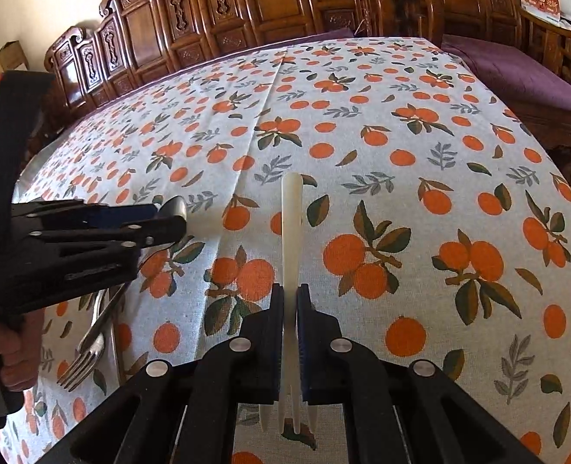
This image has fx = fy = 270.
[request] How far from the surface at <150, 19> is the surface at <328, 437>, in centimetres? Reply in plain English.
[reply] Measured point to point, the surface at <328, 437> and the surface at <150, 19> are 155.6 centimeters apart.
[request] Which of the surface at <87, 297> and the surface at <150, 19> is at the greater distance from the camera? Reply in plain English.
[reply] Of the pair the surface at <87, 297> and the surface at <150, 19>, the one farther out is the surface at <150, 19>.
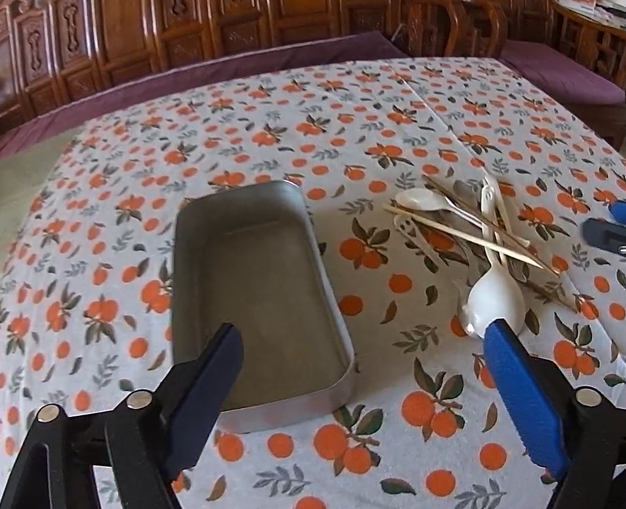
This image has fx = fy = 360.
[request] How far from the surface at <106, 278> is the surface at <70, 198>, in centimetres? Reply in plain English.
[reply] Measured point to point, the surface at <70, 198> and the surface at <106, 278> are 21.5 centimeters apart.
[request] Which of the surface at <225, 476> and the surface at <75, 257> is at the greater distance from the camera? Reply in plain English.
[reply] Of the pair the surface at <225, 476> and the surface at <75, 257>, the one farther out is the surface at <75, 257>.
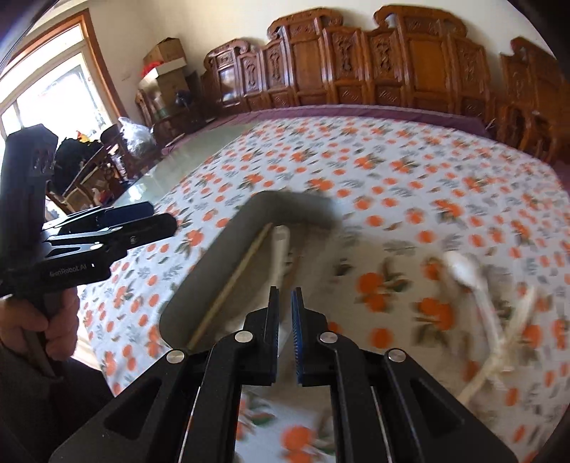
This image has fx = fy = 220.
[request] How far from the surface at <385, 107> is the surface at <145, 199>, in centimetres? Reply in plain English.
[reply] Measured point to point, the surface at <145, 199> and the surface at <385, 107> are 111.7 centimeters apart.
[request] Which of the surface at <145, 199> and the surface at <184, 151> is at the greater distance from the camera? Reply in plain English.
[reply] Of the pair the surface at <145, 199> and the surface at <184, 151>, the one farther out is the surface at <184, 151>.
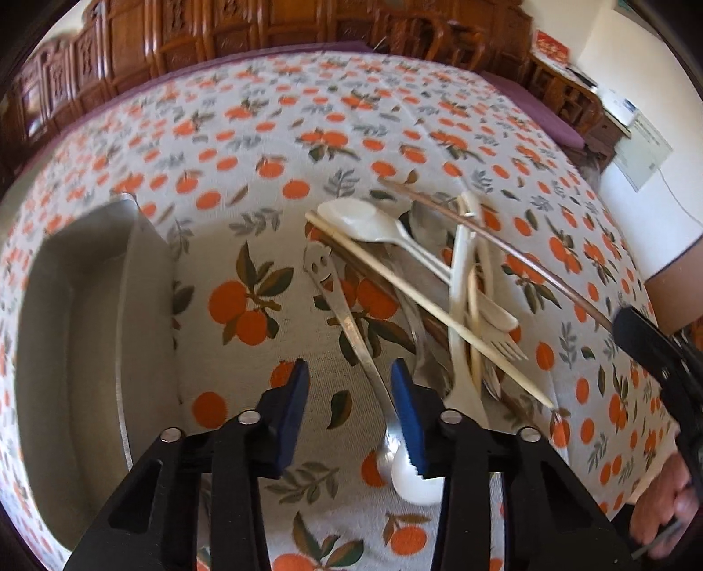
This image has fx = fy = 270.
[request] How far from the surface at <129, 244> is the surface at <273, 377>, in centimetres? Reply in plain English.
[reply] Measured point to point, the surface at <273, 377> and the surface at <129, 244> are 10.2 centimeters apart.
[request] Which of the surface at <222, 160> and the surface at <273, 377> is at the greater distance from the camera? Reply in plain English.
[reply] Of the pair the surface at <222, 160> and the surface at <273, 377>, the one farther out is the surface at <222, 160>.
